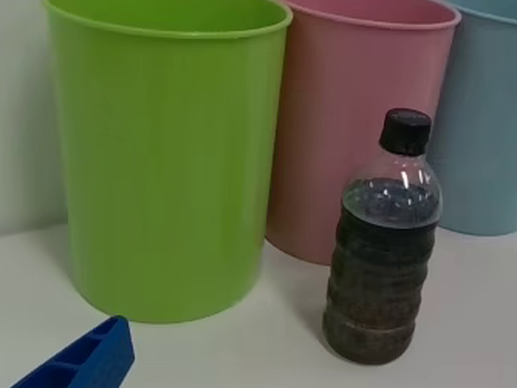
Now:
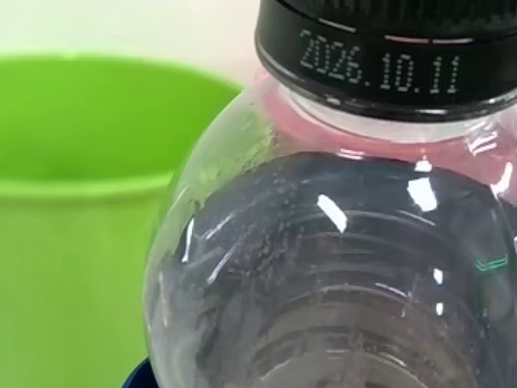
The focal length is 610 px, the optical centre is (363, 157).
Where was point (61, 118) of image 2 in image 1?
[142, 12]
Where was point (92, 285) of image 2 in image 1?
[211, 85]
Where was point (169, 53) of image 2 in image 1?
out of view
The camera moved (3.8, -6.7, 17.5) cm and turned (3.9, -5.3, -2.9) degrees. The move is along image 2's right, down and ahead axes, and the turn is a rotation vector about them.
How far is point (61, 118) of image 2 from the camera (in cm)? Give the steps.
In image 1: (142, 12)
Lens distortion: small
Corrected for the turn = (142, 12) rotated by (-3.9, 5.3, 2.9) degrees = (213, 50)
Parallax in x = 213 - 61 = 152 px
Pixels from centre = 213 - 363 = -150 px
Depth = (focal length × move right - pixels from centre × move ahead) / parallax = (610 × 3.8 - (-150) × 17.5) / 152 = (2318 - (-2625)) / 152 = 4943 / 152 = 32.5 cm
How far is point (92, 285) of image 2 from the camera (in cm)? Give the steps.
In image 1: (211, 85)
Lens distortion: small
Corrected for the turn = (211, 85) rotated by (-3.9, 5.3, 2.9) degrees = (273, 122)
Parallax in x = 273 - 92 = 181 px
Pixels from centre = 273 - 363 = -90 px
Depth = (focal length × move right - pixels from centre × move ahead) / parallax = (610 × 3.8 - (-90) × 17.5) / 181 = (2318 - (-1575)) / 181 = 3893 / 181 = 21.5 cm
